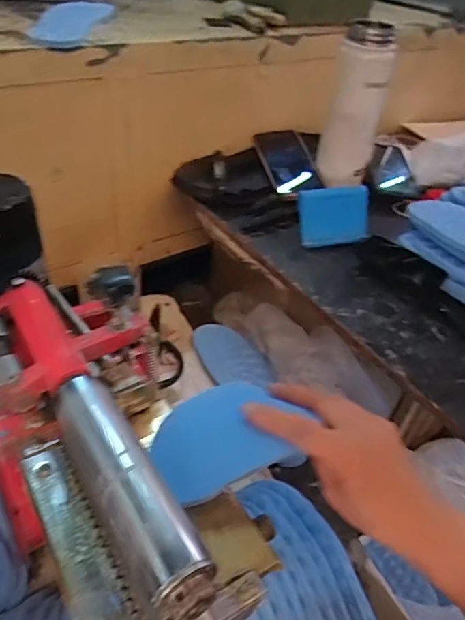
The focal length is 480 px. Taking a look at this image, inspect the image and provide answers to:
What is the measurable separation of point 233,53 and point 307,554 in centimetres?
65.0

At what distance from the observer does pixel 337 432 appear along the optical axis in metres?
0.339

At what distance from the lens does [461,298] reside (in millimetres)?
571

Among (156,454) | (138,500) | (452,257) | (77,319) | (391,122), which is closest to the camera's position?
(138,500)

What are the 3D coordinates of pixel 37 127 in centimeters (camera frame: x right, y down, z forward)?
(-24.6, -23.0, 60.1)

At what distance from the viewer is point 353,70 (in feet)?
2.016

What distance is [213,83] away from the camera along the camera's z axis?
69.1 centimetres

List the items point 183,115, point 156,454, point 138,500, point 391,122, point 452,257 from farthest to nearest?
point 391,122 → point 183,115 → point 452,257 → point 156,454 → point 138,500

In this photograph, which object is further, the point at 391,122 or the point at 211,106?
the point at 391,122

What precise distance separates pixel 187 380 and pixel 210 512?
34.6cm

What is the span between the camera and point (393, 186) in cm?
77.1

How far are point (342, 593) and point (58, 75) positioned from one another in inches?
25.37

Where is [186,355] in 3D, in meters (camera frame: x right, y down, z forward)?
(-0.068, 0.067, 0.708)

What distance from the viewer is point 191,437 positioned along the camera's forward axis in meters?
0.359

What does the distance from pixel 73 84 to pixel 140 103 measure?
0.306ft

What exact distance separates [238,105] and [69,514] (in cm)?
62.5

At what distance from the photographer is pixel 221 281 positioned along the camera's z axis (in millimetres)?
897

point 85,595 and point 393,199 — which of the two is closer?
point 85,595

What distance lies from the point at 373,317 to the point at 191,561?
0.372 m

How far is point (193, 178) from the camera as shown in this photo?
67.2 cm

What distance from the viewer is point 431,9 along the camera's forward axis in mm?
1000

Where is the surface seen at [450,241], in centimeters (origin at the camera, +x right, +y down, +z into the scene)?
(25.3, -8.0, 55.6)
